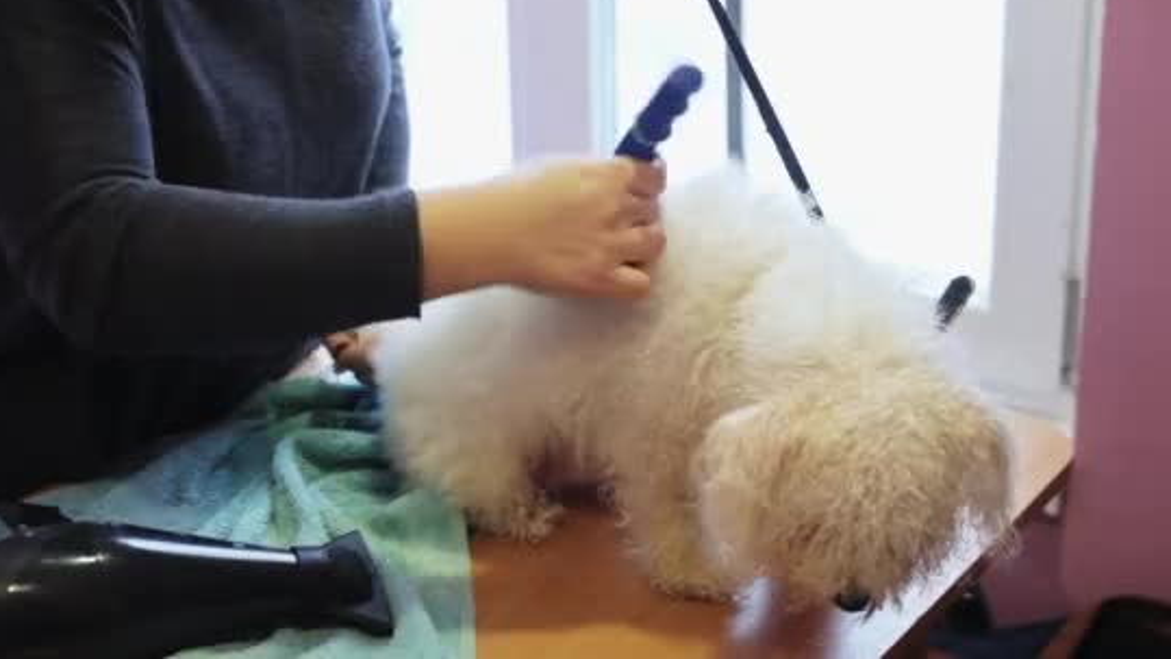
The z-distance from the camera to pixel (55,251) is 1.55 m.
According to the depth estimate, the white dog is 1.59 m from the camera.
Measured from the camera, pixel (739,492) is 1.49 m away.
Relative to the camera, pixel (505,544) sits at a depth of 1.70 m.
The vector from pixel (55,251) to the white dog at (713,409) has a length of 0.46 m.
